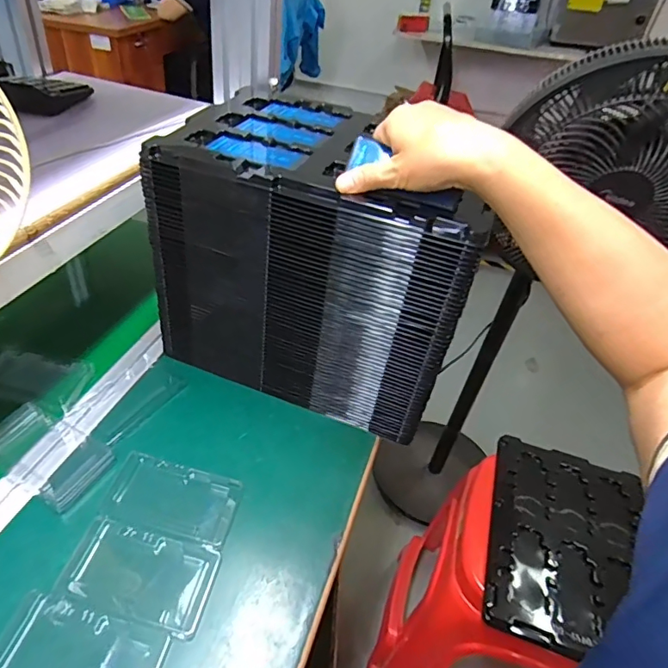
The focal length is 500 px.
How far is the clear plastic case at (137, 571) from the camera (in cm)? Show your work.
Opposite edges: (75, 551), (208, 598)
Actual span ≈ 12.6 cm
Apparent span = √((208 - 75)² + (598 - 551)²) = 141 px
Distance from the camera = focal length × actual span / apparent span = 500 × 12.6 / 141 = 44.7 cm
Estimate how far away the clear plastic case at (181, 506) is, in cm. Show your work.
Opposite edges: (114, 482), (234, 517)
Actual span ≈ 12.5 cm
Apparent span = √((234 - 114)² + (517 - 482)²) = 125 px
Distance from the camera = focal length × actual span / apparent span = 500 × 12.5 / 125 = 50.0 cm
